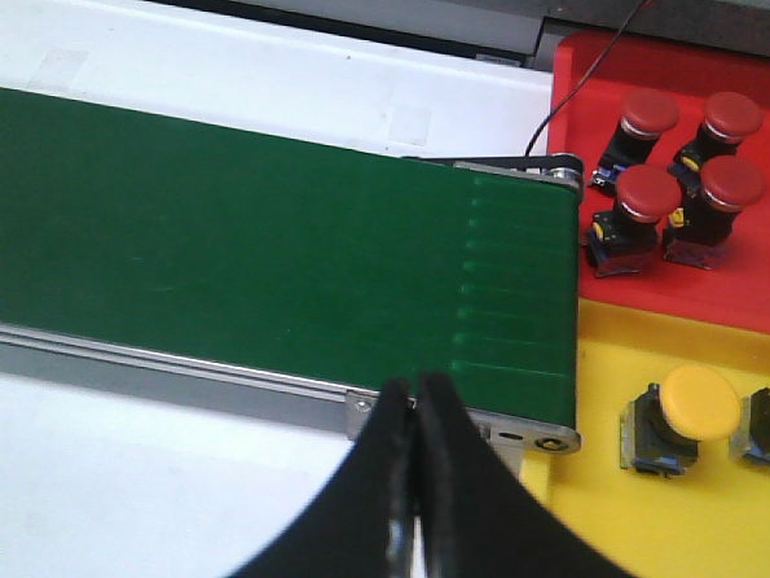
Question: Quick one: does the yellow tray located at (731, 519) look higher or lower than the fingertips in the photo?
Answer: The yellow tray located at (731, 519) is lower in the photo.

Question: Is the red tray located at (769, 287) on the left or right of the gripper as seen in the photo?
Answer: The answer is right.

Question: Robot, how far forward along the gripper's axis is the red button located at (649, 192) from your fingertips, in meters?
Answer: That'd be 0.262 m.

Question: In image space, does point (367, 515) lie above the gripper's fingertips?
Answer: No.

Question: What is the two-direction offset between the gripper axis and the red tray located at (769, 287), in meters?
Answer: Go 0.235 m to the right and 0.102 m down.

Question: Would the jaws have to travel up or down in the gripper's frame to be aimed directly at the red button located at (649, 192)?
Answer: Move down.

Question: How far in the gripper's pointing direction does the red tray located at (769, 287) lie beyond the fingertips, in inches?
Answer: 11.8 in or so.

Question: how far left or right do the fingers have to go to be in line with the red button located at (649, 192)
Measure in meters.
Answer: Looks like 0.133 m to the right.

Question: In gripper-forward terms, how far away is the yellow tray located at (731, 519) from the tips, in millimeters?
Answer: About 177 mm.

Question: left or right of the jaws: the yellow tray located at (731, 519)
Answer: Looks like right.

